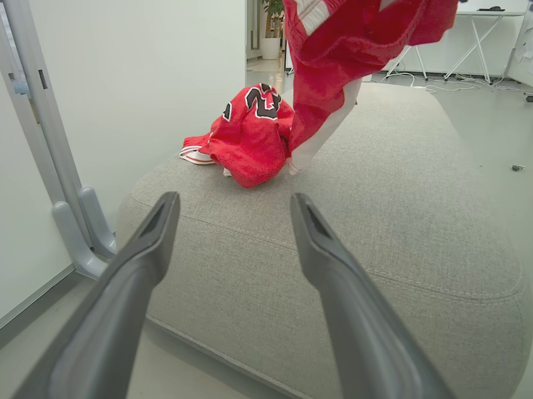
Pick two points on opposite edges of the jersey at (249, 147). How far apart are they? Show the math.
True size ~ 10.7 cm
Edges: (221, 114), (274, 175)
Size in pixels = sqrt((274 - 221)**2 + (175 - 114)**2) = 81 px
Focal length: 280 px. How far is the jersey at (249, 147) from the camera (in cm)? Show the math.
Distance from the camera = focal length * true size / size in pixels = 280 * 10.7 / 81 = 37.0 cm
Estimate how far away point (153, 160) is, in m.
0.833
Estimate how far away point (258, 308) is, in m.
0.326
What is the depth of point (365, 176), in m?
0.381
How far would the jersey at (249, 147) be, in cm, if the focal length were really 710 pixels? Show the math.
Distance from the camera = focal length * true size / size in pixels = 710 * 10.7 / 81 = 93.8 cm
